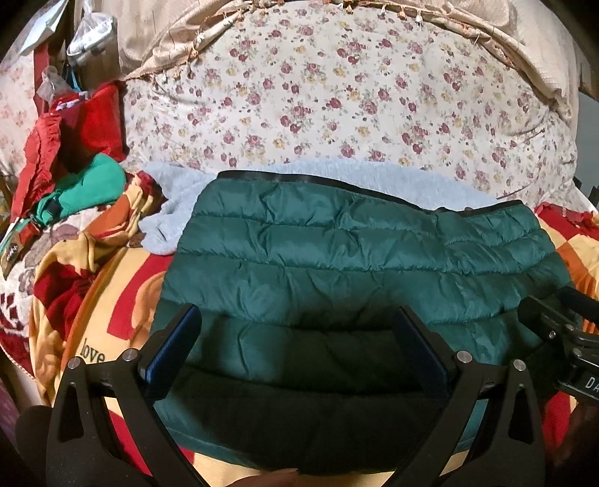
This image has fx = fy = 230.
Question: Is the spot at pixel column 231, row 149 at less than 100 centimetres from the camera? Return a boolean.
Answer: True

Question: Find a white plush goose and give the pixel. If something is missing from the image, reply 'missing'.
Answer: missing

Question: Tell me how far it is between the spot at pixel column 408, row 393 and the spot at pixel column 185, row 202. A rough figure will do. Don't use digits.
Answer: Forty-five centimetres.

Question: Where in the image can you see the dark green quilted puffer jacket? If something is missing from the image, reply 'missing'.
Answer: column 358, row 262

